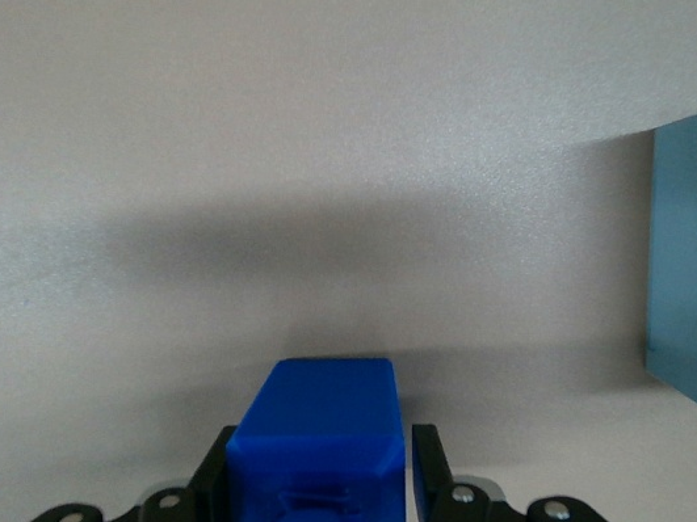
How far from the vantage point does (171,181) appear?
19.6cm

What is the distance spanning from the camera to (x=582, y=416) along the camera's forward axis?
0.627 feet

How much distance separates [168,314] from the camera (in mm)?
202

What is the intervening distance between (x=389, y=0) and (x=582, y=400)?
0.546ft

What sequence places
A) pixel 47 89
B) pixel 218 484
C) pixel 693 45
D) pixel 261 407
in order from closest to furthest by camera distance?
pixel 218 484 → pixel 261 407 → pixel 693 45 → pixel 47 89

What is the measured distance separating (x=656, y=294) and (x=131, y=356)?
202mm

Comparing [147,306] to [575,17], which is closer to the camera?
[575,17]

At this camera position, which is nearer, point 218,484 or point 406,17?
point 218,484

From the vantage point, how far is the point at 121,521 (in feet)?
0.34

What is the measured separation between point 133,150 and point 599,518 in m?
0.19

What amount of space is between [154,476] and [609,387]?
0.608 ft

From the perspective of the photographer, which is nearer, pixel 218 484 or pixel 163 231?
pixel 218 484

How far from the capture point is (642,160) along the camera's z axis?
0.18 m

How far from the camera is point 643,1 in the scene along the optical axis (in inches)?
6.87

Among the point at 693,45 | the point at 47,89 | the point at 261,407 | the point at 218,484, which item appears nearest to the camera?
the point at 218,484

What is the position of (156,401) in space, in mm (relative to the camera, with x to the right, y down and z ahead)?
(-77, 57, 206)

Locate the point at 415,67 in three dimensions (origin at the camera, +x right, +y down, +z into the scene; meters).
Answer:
(0.025, -0.071, 0.184)

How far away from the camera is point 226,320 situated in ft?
0.66

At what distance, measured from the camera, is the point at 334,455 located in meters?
0.13

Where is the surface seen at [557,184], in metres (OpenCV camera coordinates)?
(0.077, -0.028, 0.183)

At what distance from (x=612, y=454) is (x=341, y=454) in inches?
4.88

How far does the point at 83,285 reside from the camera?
20.3 cm

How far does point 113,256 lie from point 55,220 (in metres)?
0.03
